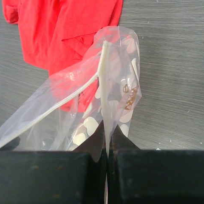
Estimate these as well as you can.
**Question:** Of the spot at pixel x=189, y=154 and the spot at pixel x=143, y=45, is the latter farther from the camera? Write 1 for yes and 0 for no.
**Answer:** 1

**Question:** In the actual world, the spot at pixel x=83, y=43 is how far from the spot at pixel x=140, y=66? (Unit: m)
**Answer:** Close to 0.123 m.

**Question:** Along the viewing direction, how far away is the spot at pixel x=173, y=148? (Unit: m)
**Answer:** The camera is 0.266 m from the spot at pixel x=173, y=148.

